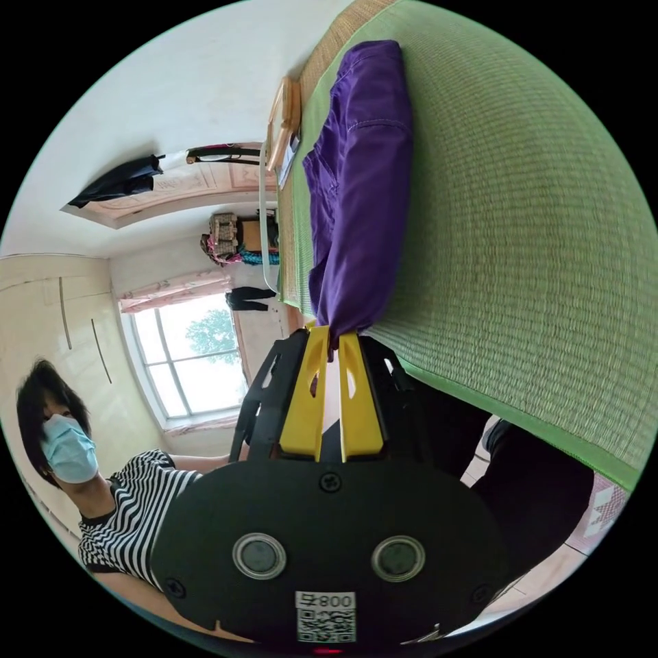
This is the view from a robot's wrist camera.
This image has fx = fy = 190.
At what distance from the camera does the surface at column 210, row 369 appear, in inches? 160.3 in.
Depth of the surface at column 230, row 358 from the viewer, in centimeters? 422.7 cm.
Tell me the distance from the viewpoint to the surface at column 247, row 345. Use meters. 4.195 m.
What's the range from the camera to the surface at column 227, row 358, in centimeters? 420.0 cm.
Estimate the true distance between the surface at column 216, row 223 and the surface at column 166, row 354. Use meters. 3.260 m.
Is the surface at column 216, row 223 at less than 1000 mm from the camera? No.
